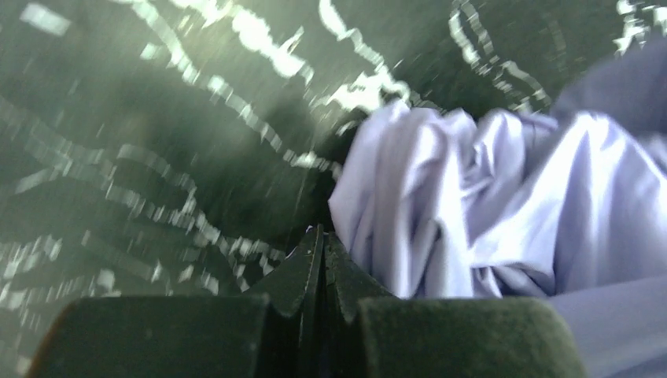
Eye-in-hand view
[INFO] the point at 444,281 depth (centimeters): 11.6
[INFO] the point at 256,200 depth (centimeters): 13.7
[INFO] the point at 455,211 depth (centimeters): 12.1
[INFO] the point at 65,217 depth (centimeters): 11.2
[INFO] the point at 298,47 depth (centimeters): 12.9
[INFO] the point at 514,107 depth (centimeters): 18.1
